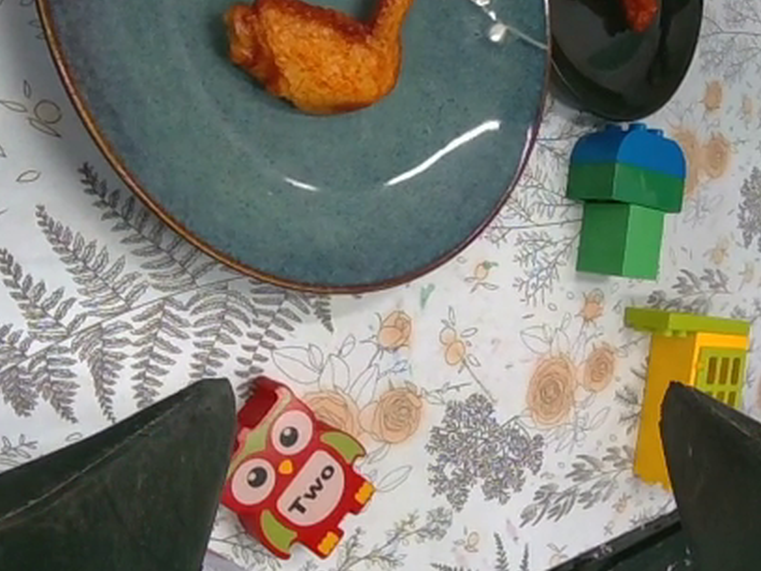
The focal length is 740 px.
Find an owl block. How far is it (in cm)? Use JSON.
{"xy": [292, 487], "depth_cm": 28.7}
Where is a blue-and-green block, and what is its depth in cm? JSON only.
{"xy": [621, 231], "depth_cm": 38.7}
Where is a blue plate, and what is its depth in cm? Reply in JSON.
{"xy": [354, 201], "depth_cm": 29.4}
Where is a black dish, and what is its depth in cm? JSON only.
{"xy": [621, 72], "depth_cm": 39.6}
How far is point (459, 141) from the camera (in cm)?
32.3
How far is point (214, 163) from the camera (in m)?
0.25
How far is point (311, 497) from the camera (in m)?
0.29
